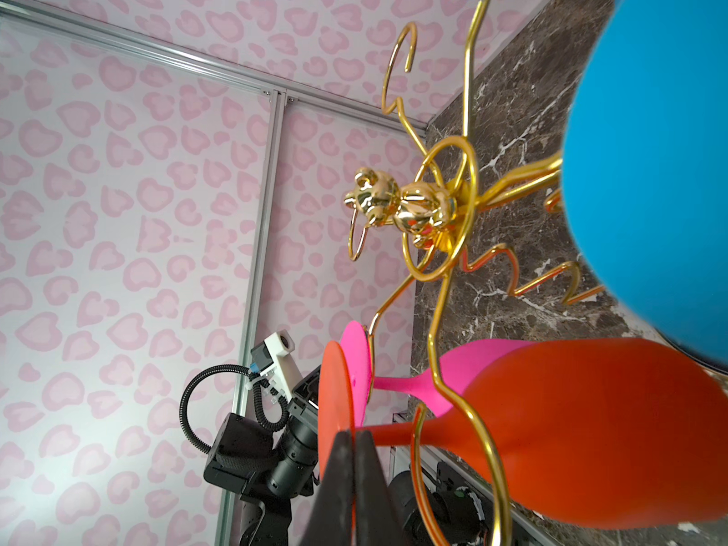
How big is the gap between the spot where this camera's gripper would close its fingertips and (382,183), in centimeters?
10.2

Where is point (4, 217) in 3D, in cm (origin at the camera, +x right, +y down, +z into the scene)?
(-71.5, -10.3, 57.2)

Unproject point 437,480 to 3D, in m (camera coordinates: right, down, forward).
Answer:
(0.137, 0.368, 0.586)

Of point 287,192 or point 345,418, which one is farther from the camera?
point 287,192

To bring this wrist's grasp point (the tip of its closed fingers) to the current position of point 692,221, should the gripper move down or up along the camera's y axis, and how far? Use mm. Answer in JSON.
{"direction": "up", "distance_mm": 59}

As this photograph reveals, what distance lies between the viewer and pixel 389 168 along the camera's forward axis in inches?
33.53

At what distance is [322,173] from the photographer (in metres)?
0.790

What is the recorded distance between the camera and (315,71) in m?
0.711

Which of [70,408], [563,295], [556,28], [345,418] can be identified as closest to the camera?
[345,418]

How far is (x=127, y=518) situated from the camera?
60.2 centimetres

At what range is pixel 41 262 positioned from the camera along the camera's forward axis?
0.586 m

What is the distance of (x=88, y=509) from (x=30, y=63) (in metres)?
0.855

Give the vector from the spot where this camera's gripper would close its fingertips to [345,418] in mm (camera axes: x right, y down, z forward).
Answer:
(-3, -6, 6)

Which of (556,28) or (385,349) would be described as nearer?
(556,28)

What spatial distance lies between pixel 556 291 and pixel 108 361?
0.825m

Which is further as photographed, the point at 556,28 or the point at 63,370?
the point at 63,370

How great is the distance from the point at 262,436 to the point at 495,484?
13.07 inches

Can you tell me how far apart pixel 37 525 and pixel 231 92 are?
0.928 metres

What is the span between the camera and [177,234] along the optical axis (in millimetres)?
670

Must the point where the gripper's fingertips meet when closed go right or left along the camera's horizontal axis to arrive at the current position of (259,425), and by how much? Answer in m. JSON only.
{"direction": "left", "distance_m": 0.127}

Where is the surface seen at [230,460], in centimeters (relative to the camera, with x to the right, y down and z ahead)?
(-15.3, 19.8, 33.8)

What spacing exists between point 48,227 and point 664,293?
886 millimetres

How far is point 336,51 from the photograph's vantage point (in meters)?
0.655

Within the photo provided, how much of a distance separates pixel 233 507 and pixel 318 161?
2.535ft

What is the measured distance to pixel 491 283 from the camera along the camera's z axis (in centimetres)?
52.8

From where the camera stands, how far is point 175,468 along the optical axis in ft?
2.089

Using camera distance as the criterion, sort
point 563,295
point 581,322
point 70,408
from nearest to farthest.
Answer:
point 581,322
point 563,295
point 70,408
